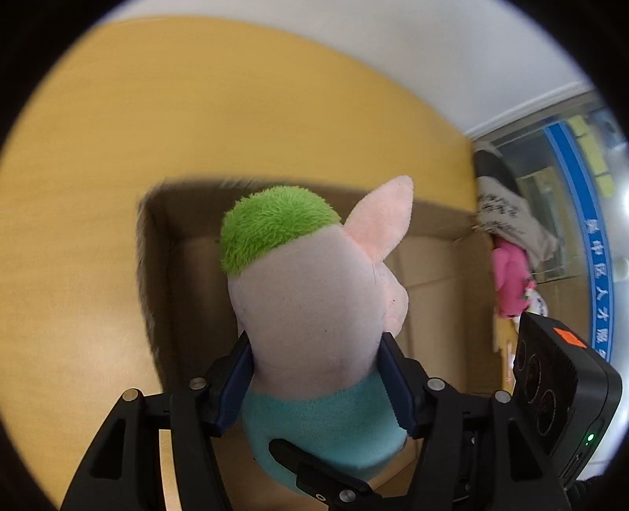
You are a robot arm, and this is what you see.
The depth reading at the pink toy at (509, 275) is 0.430 metres.
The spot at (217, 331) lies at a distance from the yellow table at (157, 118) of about 0.249 metres.
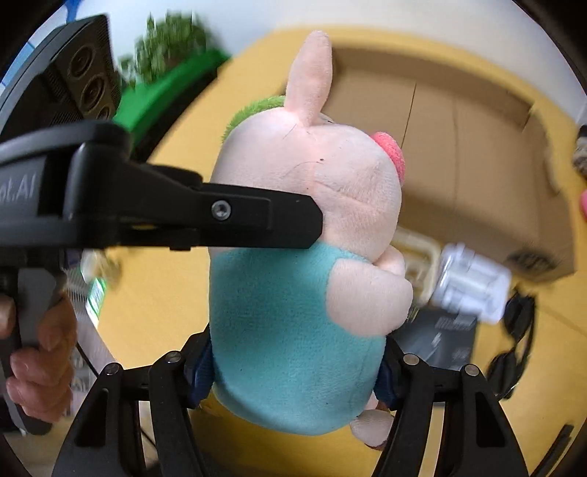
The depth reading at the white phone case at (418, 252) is 0.239 metres.
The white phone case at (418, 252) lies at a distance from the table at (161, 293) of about 0.394 metres.
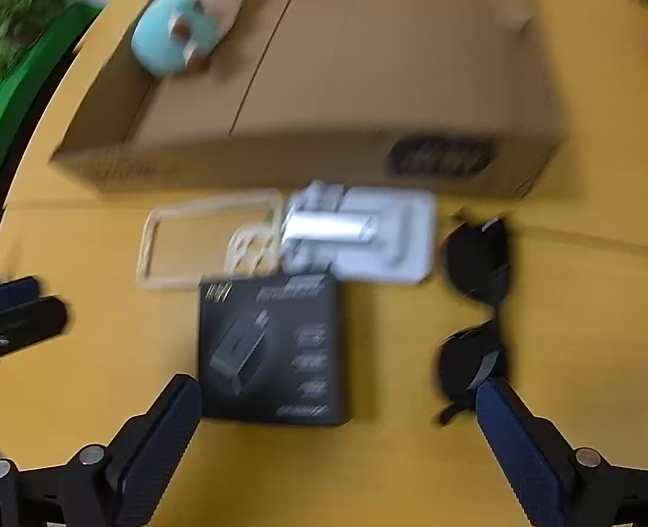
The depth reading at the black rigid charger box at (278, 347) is 0.238 metres.
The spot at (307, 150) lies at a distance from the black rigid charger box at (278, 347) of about 0.133 metres.
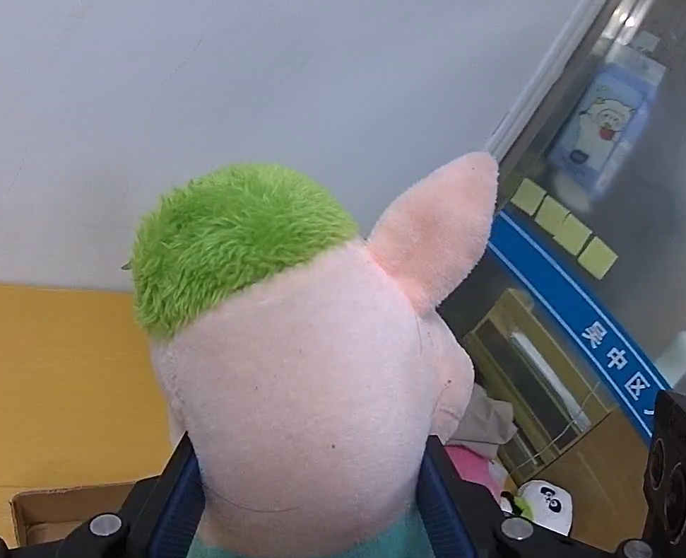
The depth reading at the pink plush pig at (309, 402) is 0.088 metres.
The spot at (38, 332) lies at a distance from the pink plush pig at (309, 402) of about 0.712 metres.
